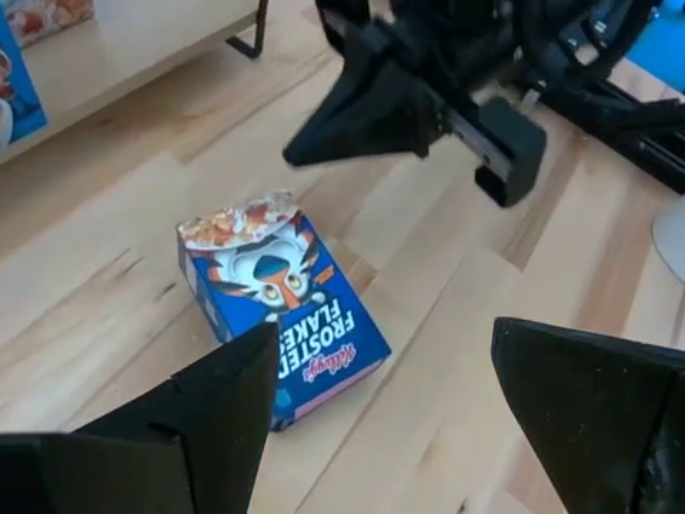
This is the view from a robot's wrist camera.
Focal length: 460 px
Depth-wise, which is further back, point column 404, row 236 or point column 73, row 209?
=> Point column 404, row 236.
Estimate the true distance between the shelf near column 139, row 54 and point column 404, row 236. [metres]
=> 0.224 meters.
What distance separates the shelf near column 139, row 54 from the camera, in metres?
=> 0.309 meters.
